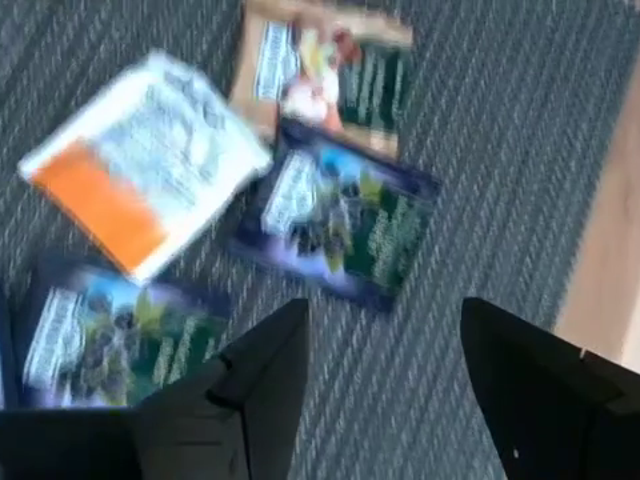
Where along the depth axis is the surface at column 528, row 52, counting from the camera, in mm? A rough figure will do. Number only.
208
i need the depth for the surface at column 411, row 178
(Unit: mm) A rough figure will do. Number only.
196
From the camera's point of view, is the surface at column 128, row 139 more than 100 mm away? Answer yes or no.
yes
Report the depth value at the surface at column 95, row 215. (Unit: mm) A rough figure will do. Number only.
181
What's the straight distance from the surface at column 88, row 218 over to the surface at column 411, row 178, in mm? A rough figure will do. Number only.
137
